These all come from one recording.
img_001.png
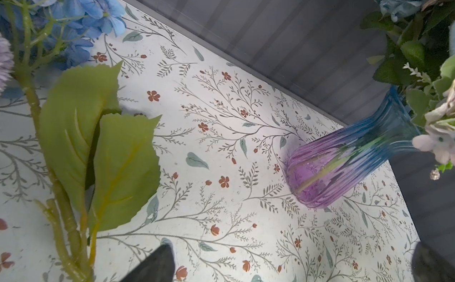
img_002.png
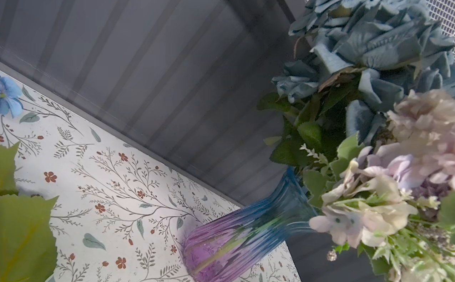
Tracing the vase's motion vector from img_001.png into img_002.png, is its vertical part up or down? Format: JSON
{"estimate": "down"}
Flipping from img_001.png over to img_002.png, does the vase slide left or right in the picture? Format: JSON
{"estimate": "left"}
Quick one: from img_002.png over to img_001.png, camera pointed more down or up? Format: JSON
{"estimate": "down"}
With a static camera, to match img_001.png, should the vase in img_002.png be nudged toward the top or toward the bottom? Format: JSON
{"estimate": "toward the top"}
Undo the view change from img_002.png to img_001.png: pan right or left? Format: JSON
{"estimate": "right"}
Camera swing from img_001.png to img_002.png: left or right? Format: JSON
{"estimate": "right"}
